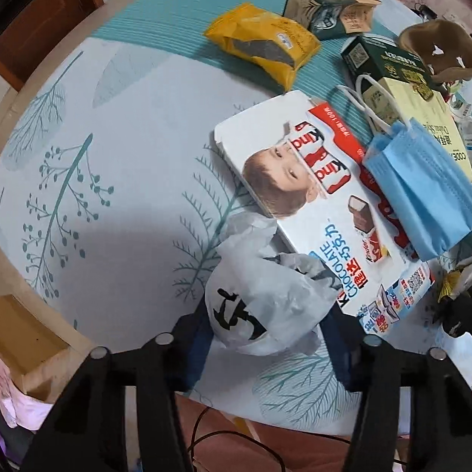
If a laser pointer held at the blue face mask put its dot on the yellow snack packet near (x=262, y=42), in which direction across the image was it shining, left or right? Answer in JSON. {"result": "left"}
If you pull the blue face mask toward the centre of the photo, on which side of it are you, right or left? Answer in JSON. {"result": "left"}
